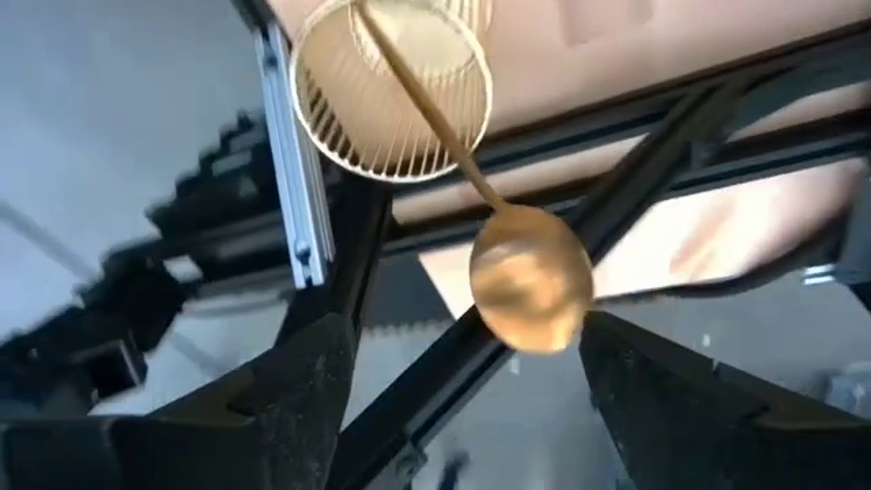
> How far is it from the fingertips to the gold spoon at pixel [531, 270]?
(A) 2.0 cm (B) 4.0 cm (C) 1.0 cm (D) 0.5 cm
(B)
